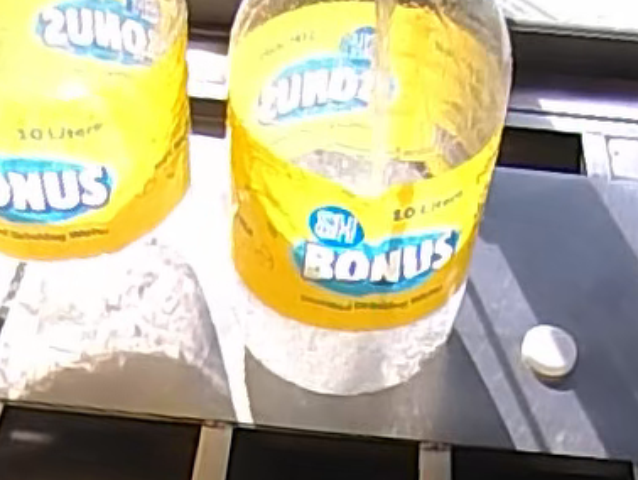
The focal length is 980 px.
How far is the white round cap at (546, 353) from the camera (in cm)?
87.0
